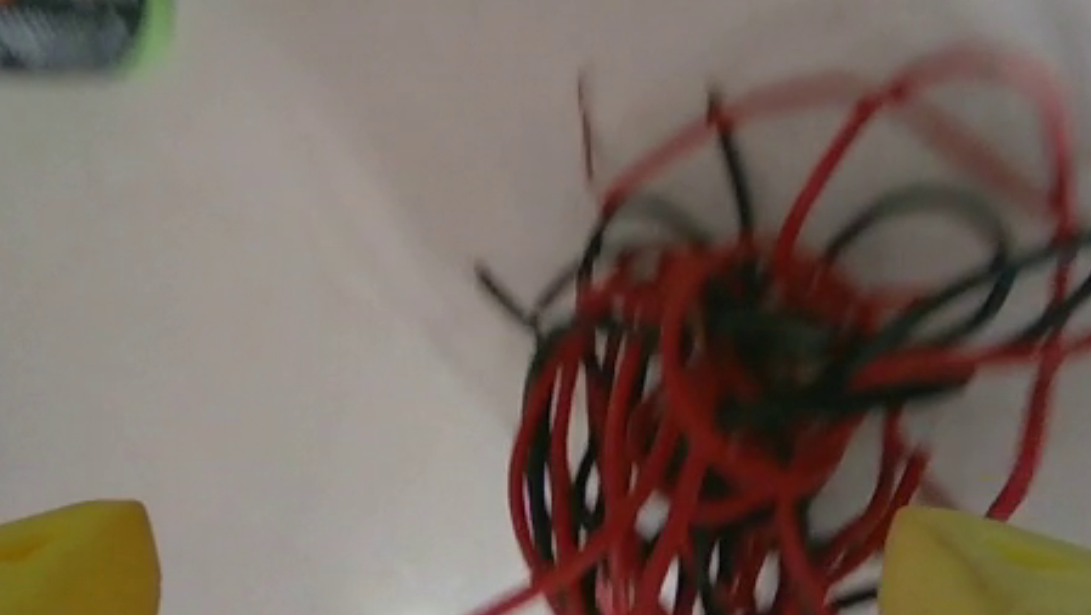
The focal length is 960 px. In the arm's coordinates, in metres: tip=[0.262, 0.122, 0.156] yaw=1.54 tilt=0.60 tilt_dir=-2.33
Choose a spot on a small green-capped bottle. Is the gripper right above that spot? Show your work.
Small green-capped bottle: pixel (3, 3)
Going straight down, the gripper lands at: (766, 339)
Offset right in the picture ≈ -0.195 m
Offset up in the picture ≈ 0.074 m
Picture right, in the arm's axes = (cos(yaw), sin(yaw)) = (cos(1.54), sin(1.54)) = (0.031, 1.000)
Picture up, in the arm's axes = (-sin(yaw), cos(yaw)) = (-1.000, 0.031)
Move = offset right × picture right + offset up × picture up = -0.195 × (0.031, 1.000) + 0.074 × (-1.000, 0.031) = (-0.080, -0.193) m
New position = tip + move = (0.262, 0.122) + (-0.080, -0.193) = (0.182, -0.071) m
Distance to move = √((-0.080)² + (-0.193)²) = 0.209 m
Lined up (within 0.02 m)? 0.209 ≥ 0.02, so no
